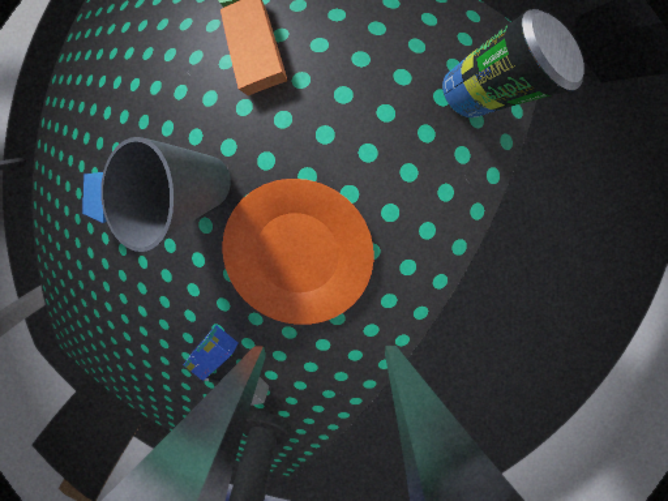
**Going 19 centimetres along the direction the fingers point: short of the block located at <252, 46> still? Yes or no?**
No.

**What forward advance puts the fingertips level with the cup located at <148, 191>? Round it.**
The gripper's remaining advance to be level with the cup located at <148, 191> is 8 centimetres.

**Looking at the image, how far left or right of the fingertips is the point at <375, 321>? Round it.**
Centering the tool tip on the point at <375, 321> calls for a sideways translation of 5 centimetres right.

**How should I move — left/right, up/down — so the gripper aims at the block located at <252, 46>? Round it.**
To point right at the block located at <252, 46>, I need to shift 7 centimetres left and 21 centimetres up.

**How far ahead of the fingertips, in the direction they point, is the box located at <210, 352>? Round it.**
Looking down the gripper's axis, the fingertips are behind the box located at <210, 352> by 11 centimetres.

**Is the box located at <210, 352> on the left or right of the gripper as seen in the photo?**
With respect to the fingers, the box located at <210, 352> is located on the left.

